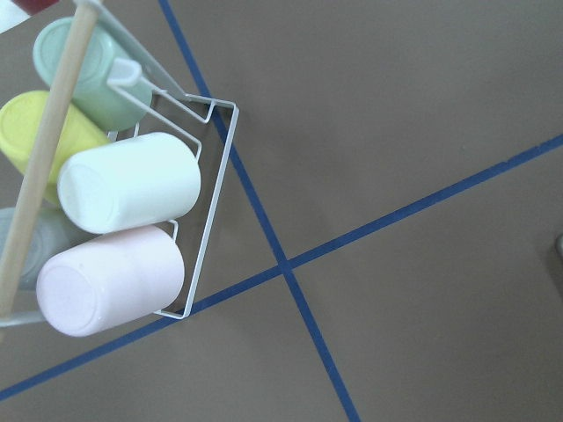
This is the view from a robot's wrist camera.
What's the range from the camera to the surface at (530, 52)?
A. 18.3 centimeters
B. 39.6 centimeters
B

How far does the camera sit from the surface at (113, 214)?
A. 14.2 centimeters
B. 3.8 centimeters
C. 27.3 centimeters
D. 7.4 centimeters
C

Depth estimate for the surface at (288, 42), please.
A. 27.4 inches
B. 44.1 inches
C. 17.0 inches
C

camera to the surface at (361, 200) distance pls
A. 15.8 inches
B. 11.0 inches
A

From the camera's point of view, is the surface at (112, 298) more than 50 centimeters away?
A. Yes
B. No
B

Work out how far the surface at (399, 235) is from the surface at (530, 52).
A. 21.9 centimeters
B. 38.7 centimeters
A

